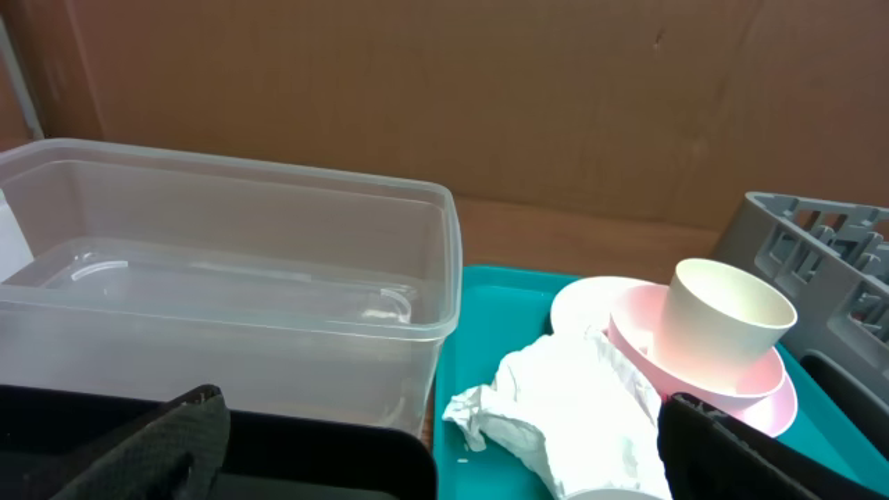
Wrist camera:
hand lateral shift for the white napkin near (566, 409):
Right by 71 millimetres.
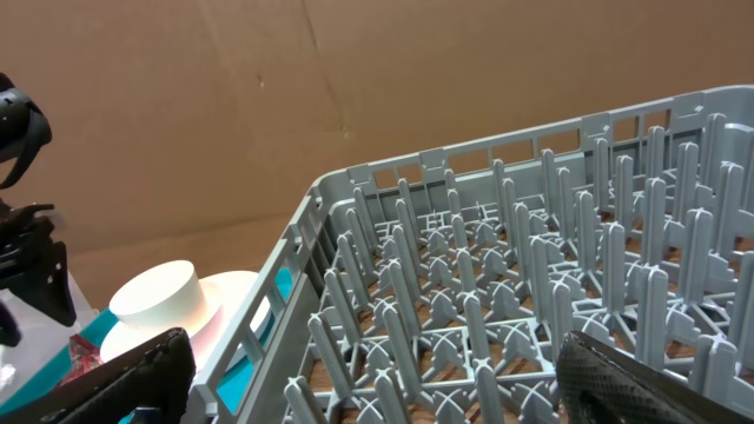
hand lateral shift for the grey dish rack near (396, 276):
Right by 17 millimetres.
